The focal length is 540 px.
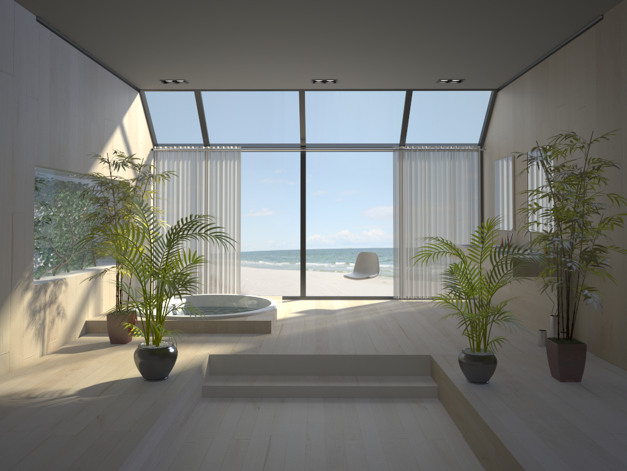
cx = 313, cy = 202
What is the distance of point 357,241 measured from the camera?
58.1 ft

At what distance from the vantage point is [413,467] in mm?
3038

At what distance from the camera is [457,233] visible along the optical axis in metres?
7.40

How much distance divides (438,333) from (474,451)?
2.12 metres

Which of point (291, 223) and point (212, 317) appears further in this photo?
point (291, 223)

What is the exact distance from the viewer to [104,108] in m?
5.78

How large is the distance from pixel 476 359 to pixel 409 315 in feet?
8.67

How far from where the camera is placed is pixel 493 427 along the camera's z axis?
9.65ft

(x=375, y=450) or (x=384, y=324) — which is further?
(x=384, y=324)

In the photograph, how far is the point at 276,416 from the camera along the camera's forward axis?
3.81 meters

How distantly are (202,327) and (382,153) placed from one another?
13.1m

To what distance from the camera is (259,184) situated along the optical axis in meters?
17.6

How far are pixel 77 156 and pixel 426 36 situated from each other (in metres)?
3.42

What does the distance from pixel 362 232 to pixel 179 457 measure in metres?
14.7

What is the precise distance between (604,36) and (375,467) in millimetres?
3657

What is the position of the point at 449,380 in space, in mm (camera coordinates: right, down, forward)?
(962, 1258, 3847)

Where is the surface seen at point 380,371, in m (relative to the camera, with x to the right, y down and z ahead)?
(0.55, 1.39, 4.47)

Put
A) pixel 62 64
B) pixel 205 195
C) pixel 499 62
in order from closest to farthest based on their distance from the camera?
1. pixel 62 64
2. pixel 499 62
3. pixel 205 195

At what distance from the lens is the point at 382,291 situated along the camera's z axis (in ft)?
57.6

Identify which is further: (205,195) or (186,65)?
(205,195)

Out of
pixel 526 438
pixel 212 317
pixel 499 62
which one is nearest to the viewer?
pixel 526 438

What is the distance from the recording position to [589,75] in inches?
180

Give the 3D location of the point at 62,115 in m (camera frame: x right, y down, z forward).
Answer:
(-2.24, -0.78, 4.83)
